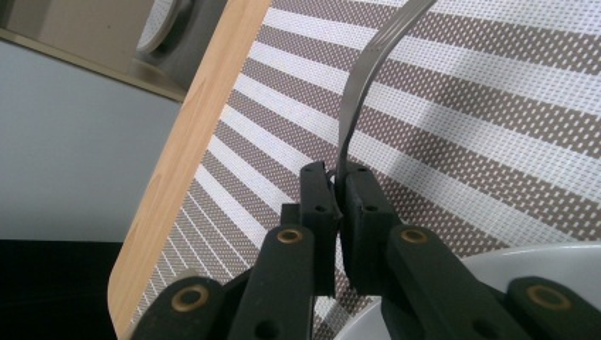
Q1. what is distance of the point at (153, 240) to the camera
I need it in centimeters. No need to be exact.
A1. 24

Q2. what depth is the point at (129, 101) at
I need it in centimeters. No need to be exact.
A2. 116

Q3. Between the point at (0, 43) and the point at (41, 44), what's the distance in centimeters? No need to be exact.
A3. 9

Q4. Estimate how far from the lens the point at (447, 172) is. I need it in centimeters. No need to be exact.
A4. 11

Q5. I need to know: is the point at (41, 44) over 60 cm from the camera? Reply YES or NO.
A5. YES

